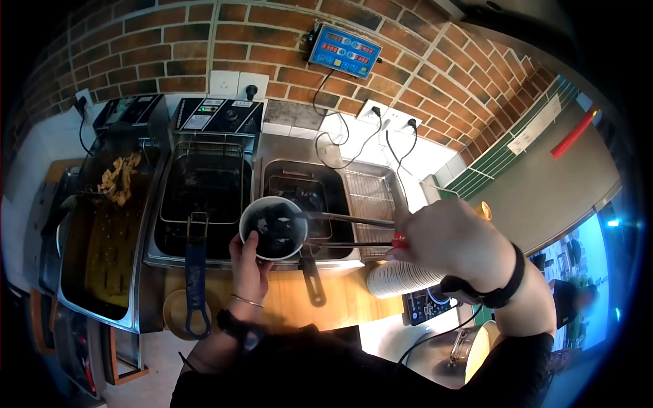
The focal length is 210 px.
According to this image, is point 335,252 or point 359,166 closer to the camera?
point 335,252

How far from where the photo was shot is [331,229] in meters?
0.596

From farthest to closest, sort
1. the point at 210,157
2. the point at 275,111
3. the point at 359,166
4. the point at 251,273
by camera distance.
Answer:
the point at 359,166 → the point at 275,111 → the point at 210,157 → the point at 251,273

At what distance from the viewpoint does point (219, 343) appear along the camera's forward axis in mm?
250

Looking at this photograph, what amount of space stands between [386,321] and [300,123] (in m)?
0.780

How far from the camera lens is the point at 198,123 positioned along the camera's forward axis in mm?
460

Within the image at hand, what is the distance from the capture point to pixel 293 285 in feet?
1.993

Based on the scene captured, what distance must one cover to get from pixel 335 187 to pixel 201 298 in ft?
1.703

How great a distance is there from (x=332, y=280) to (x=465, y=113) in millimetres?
868

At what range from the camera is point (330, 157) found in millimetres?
708

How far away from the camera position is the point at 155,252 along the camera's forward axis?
351 mm

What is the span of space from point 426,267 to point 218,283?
0.542m

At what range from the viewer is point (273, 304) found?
0.569m

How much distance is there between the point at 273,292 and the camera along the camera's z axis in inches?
23.21

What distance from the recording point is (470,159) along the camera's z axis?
85.1 cm

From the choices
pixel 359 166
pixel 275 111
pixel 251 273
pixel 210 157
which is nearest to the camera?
pixel 251 273

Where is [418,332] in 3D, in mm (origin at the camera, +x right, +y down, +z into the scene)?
(407, 507, 672)

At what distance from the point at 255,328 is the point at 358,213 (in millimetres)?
662

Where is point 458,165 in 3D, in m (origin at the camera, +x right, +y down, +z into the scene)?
(0.741, -0.225, 0.918)

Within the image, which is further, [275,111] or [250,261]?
[275,111]

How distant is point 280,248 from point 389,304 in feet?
1.711

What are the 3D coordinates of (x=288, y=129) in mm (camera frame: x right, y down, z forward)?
(-109, -278, 705)
